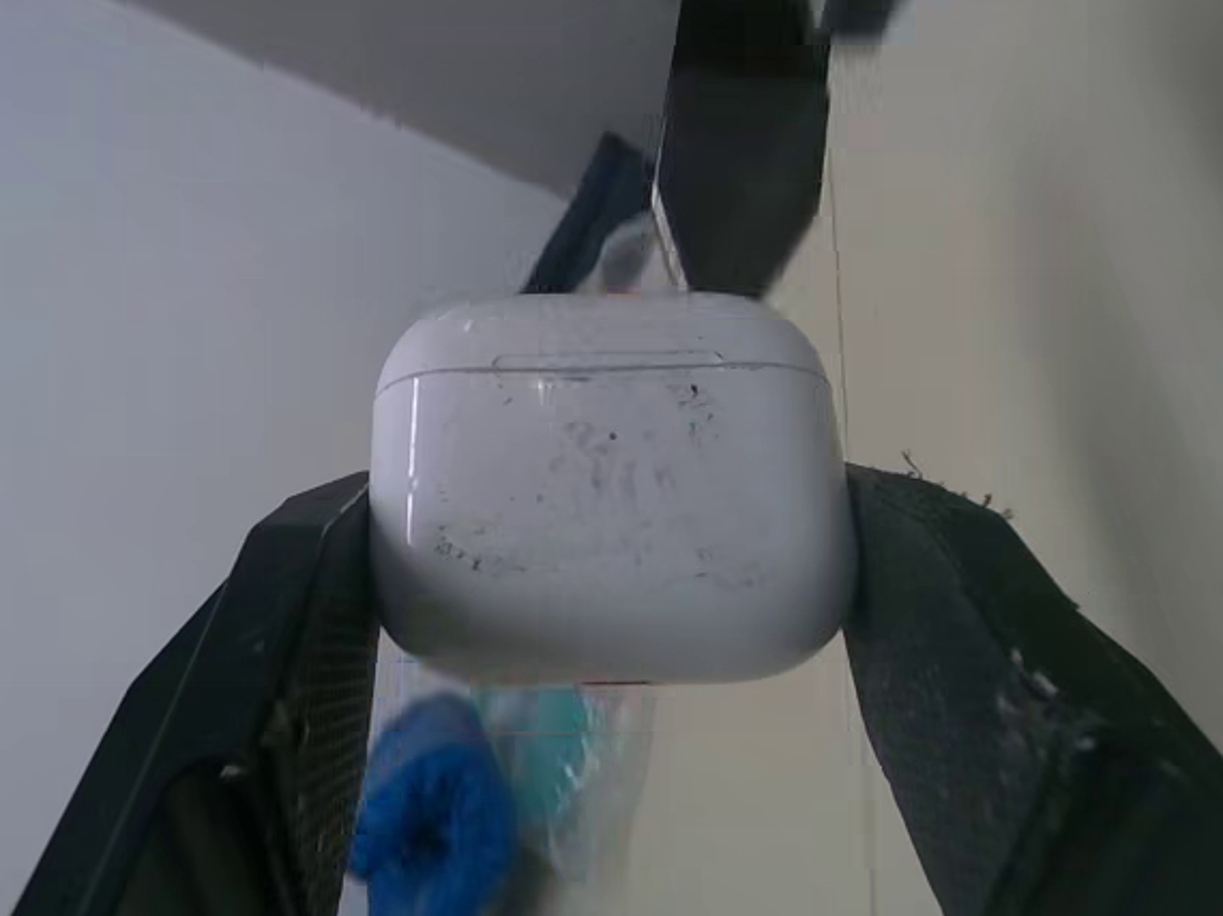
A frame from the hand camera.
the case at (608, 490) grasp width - 2.0 inches
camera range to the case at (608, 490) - 3.4 inches
